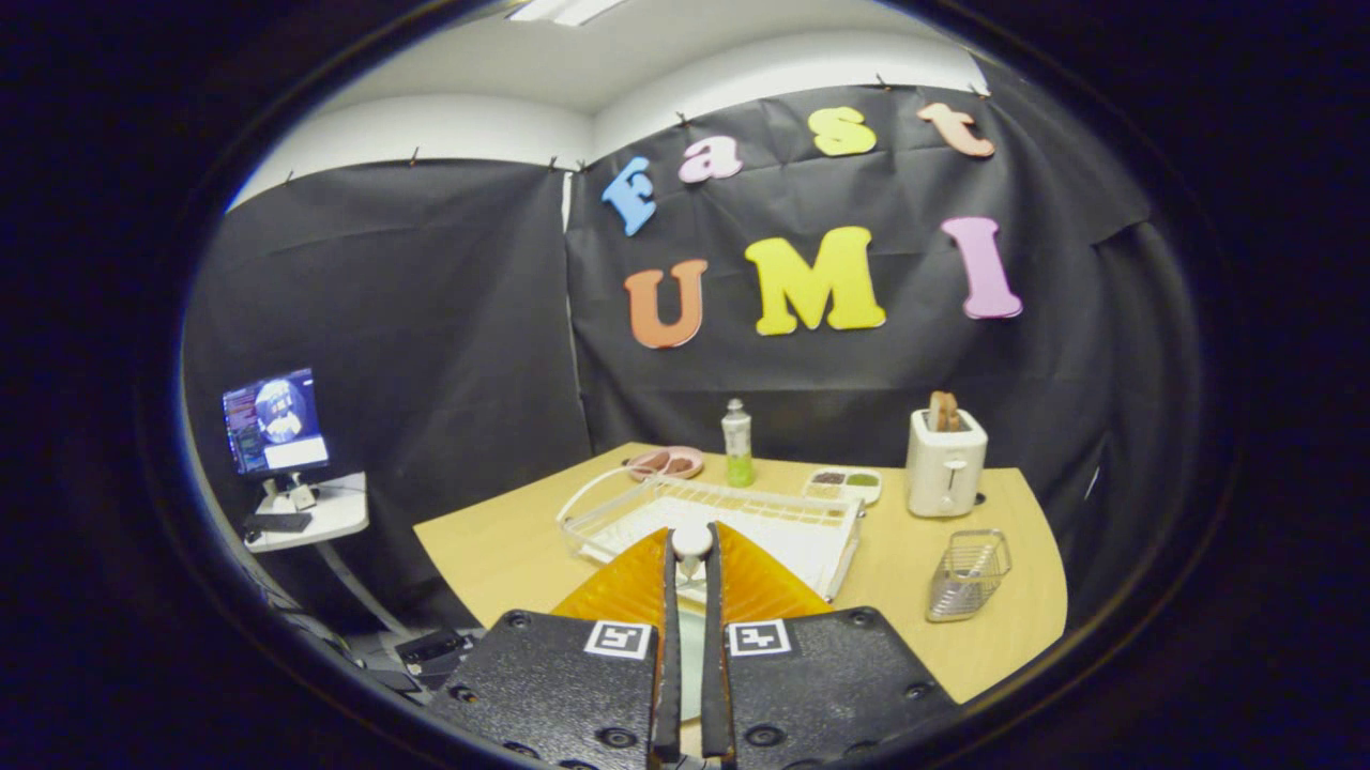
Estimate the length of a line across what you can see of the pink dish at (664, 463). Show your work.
Physical size: about 20.3 cm
Opposite edges: (623, 464), (703, 461)
Size in pixels = sqrt((703 - 623)^2 + (464 - 461)^2) = 80 px
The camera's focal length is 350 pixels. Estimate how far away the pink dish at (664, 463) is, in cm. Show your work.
Distance from the camera = focal length * physical size / size in pixels = 350 * 20.3 / 80 = 88.8 cm
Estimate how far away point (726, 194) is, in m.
0.908
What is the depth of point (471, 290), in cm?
90.4
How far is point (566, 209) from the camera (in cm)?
118.3
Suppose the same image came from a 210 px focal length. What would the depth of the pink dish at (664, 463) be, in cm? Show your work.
Distance from the camera = focal length * physical size / size in pixels = 210 * 20.3 / 80 = 53.3 cm
